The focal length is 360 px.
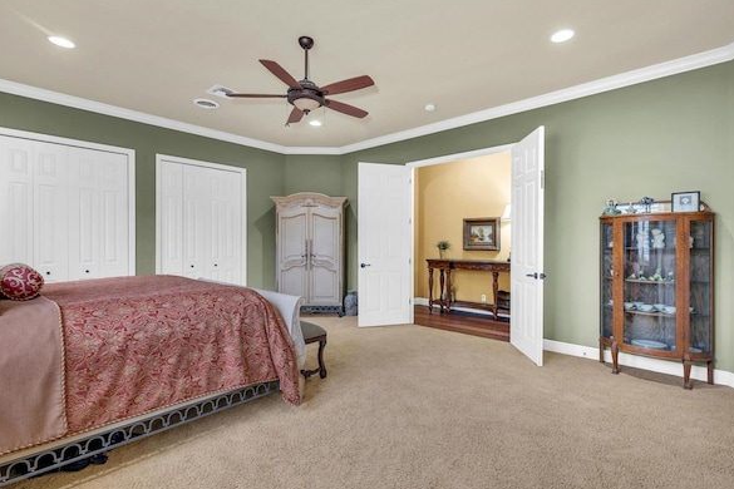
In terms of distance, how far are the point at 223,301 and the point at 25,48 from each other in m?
2.80

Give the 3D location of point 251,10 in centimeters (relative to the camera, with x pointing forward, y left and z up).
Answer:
(247, 79, 160)

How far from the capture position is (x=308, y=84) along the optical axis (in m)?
2.62

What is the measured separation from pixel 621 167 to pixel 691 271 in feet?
3.64

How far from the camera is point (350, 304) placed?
5.66 metres

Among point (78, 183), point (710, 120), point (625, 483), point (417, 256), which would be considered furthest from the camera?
point (417, 256)

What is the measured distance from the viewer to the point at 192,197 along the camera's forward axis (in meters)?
5.12

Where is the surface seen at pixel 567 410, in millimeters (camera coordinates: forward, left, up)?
(2462, -1410, -1165)

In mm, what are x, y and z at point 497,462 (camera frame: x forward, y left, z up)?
(1898, -702, -1166)

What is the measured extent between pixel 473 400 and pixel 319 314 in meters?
3.47

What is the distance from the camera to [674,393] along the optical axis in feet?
8.91

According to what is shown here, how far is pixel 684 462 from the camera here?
187cm

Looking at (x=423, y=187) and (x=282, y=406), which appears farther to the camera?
(x=423, y=187)

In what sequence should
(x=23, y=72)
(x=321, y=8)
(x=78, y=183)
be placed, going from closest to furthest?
(x=321, y=8) → (x=23, y=72) → (x=78, y=183)

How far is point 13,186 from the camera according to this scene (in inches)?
149

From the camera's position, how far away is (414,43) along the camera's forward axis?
284 centimetres

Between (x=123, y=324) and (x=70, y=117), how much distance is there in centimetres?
348

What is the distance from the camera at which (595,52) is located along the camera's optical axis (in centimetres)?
292

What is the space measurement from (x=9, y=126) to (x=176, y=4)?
2721 mm

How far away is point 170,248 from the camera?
4.88m

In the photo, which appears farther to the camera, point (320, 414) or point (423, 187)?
point (423, 187)

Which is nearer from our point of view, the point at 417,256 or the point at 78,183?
the point at 78,183

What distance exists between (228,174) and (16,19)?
9.69 ft
